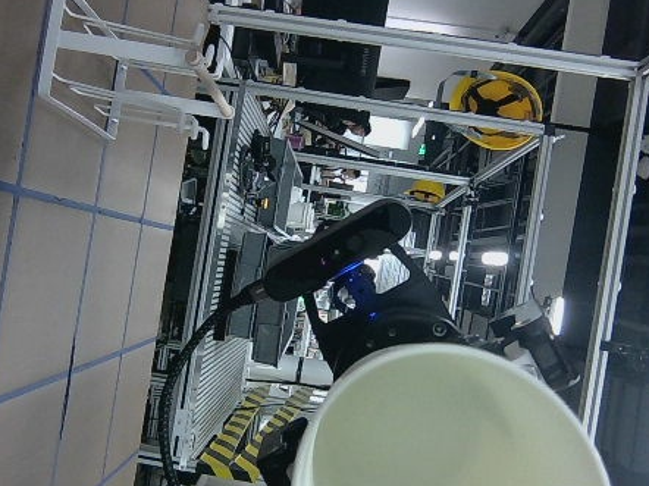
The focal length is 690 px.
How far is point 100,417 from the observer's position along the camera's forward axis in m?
1.148

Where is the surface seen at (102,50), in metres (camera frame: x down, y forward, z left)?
(-0.221, 0.790, 0.256)

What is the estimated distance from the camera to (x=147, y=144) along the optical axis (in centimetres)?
119.6

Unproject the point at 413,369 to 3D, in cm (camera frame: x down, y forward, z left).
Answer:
(4.5, 24.6, -3.2)

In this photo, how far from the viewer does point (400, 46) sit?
1493 millimetres

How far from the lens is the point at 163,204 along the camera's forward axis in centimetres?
134.2

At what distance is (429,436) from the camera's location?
25.1 cm

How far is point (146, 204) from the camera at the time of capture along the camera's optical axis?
1.235 m

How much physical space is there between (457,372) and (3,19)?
2.067 feet

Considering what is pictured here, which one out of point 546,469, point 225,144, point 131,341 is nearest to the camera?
point 546,469

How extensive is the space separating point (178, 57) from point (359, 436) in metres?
0.638

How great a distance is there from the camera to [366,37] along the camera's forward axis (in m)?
1.483

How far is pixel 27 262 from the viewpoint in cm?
80.3

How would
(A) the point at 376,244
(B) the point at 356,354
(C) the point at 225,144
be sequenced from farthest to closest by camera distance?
(C) the point at 225,144, (A) the point at 376,244, (B) the point at 356,354

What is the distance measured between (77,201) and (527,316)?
0.759 metres

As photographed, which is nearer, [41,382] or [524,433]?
[524,433]

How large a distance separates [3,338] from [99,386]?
0.375 m

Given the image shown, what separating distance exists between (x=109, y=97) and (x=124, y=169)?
255 mm

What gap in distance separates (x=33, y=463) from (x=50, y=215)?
1.097ft

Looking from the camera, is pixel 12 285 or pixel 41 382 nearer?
pixel 12 285

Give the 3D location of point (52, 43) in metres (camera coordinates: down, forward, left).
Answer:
(-0.228, 0.780, 0.311)

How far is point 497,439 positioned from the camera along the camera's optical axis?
240mm

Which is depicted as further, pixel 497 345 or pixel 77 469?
pixel 77 469
